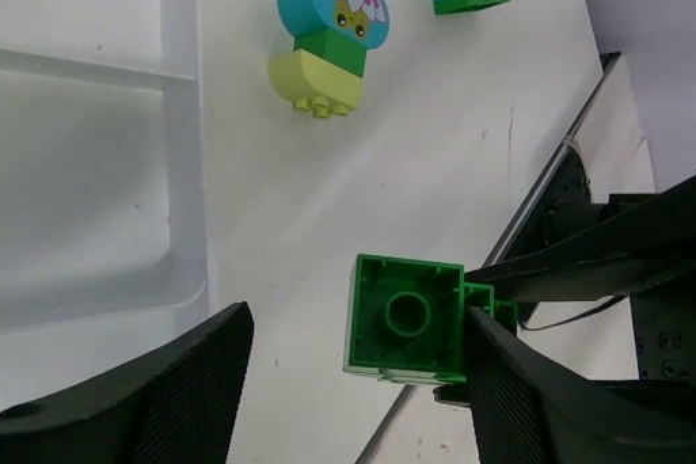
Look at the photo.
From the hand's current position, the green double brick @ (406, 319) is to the right.
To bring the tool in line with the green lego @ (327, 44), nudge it left.
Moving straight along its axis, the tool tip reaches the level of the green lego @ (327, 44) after twenty centimetres.
